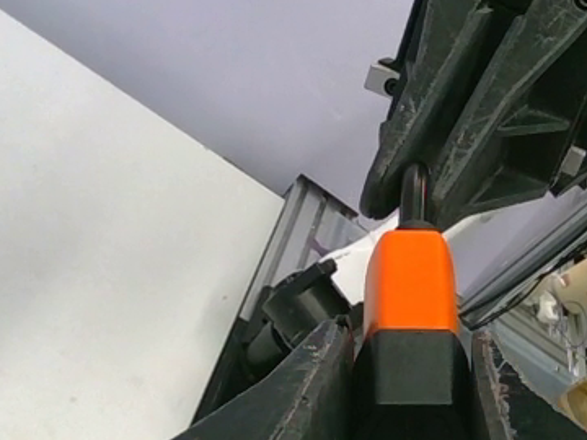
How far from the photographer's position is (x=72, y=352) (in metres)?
0.62

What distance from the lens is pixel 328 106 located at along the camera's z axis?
34.12 inches

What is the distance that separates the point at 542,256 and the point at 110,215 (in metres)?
0.50

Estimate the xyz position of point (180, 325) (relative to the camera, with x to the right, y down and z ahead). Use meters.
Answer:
(-0.102, 0.099, 0.692)

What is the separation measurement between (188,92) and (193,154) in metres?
0.09

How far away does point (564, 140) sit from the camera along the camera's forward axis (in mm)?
203

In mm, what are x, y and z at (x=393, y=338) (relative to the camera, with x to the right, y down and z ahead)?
(19, 22, 128)

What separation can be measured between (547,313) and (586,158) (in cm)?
94.7

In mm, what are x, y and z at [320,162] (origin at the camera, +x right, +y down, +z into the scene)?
(38, -73, 914)

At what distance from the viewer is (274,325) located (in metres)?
0.62

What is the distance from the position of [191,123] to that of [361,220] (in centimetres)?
24.5

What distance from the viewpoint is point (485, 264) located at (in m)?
0.94

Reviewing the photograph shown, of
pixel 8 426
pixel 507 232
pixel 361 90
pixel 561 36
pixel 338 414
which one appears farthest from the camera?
pixel 507 232

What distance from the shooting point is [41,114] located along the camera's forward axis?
0.77 m

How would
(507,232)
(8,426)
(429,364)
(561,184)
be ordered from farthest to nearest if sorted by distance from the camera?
(507,232), (8,426), (561,184), (429,364)

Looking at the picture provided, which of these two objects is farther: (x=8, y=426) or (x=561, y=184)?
(x=8, y=426)

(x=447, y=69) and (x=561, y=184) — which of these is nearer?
(x=447, y=69)

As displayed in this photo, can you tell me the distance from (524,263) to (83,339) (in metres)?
0.53

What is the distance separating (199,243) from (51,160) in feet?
0.52

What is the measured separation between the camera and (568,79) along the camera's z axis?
0.638 feet

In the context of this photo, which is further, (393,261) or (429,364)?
(393,261)

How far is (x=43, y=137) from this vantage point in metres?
0.75

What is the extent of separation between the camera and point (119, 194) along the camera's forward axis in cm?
75.8
